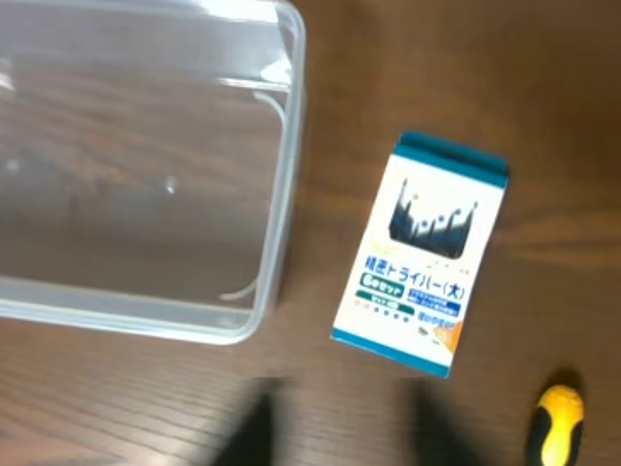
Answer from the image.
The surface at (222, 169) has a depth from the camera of 39.2 cm.
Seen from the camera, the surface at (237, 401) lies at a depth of 37.1 cm.
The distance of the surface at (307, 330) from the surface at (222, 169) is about 12.6 cm.
